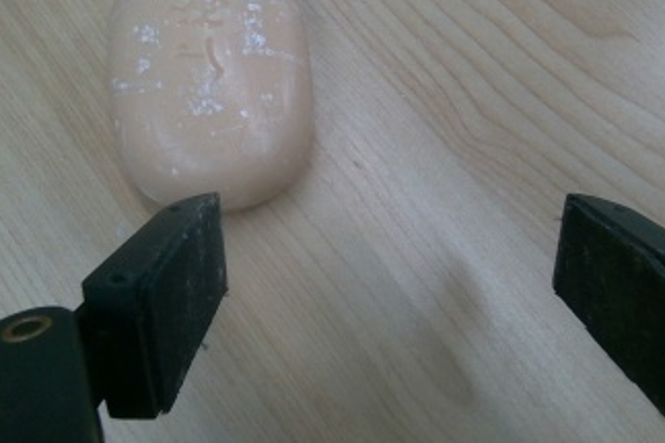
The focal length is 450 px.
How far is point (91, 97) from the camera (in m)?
0.146
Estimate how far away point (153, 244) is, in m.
0.073
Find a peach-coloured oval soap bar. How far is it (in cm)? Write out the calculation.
Position in the image: (213, 95)
Opposite edges: (110, 79), (309, 79)
Size in the image = 309 - 110 = 199 px
Physical size ~ 5.4 cm
Depth = focal length * physical size / size in the image = 450 * 5.4 / 199 = 12.2 cm
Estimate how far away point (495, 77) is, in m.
0.154
